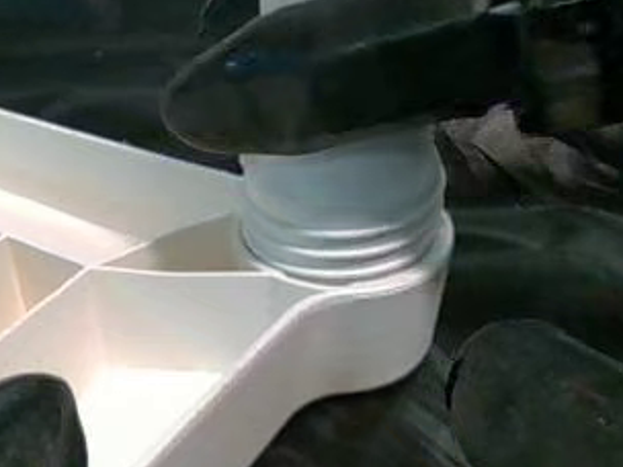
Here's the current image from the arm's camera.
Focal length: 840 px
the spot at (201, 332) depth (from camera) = 17cm
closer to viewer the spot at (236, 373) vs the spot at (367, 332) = the spot at (236, 373)
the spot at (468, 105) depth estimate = 15cm
